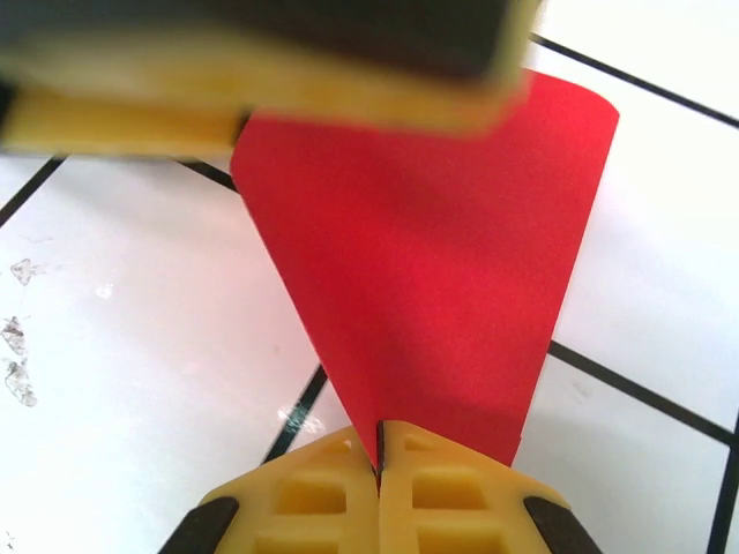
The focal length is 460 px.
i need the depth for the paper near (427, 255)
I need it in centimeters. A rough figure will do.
Approx. 12 cm.

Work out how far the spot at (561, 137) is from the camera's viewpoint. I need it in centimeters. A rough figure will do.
Approx. 14 cm.

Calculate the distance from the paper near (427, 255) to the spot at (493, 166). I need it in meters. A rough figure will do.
Approx. 0.04 m.

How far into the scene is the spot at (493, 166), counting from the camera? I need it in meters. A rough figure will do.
Approx. 0.13 m.

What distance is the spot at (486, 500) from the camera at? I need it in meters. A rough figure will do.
Approx. 0.06 m.

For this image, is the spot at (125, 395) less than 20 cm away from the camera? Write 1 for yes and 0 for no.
1

